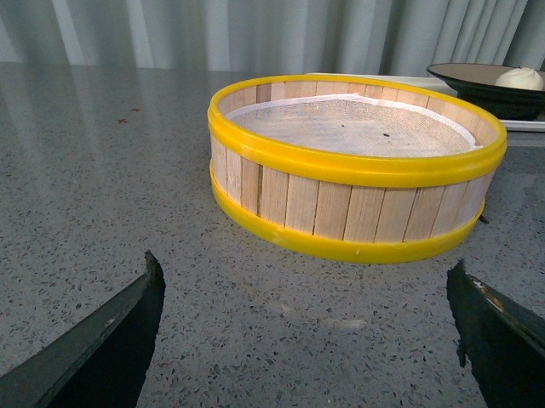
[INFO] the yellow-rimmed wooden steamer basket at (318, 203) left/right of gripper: right
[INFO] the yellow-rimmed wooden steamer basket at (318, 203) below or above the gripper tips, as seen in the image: above
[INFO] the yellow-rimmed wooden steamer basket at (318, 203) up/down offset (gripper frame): 2.2 cm down
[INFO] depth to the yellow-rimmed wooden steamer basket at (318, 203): 18.8 cm
